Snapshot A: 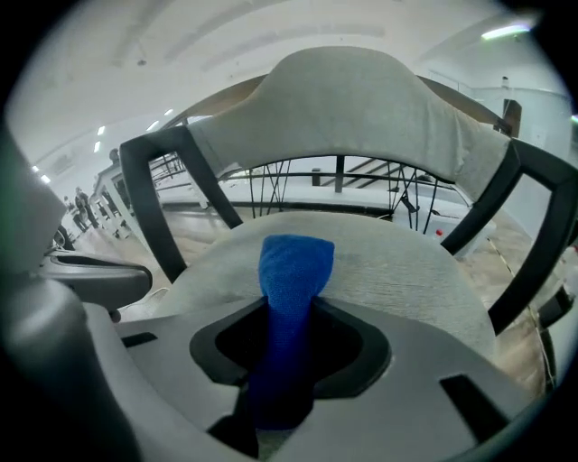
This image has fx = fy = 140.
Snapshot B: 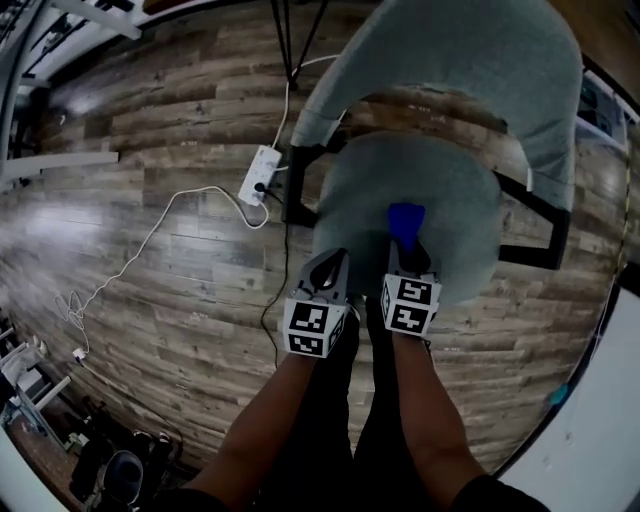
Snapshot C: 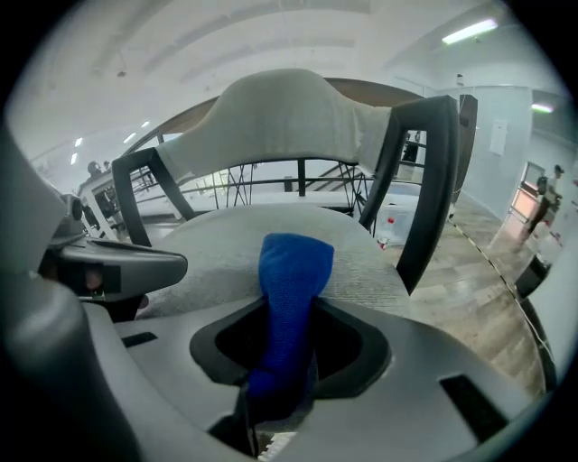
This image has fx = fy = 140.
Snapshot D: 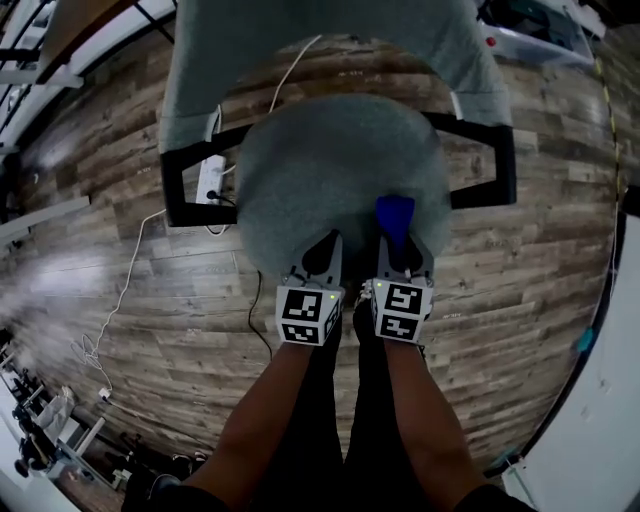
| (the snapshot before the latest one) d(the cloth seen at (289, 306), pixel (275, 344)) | 3.1 cm |
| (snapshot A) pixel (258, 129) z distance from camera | 23.1 cm |
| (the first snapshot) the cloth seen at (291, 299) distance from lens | 9.3 cm |
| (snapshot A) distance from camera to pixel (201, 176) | 20.1 cm |
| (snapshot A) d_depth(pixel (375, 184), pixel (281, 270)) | 193.9 cm |
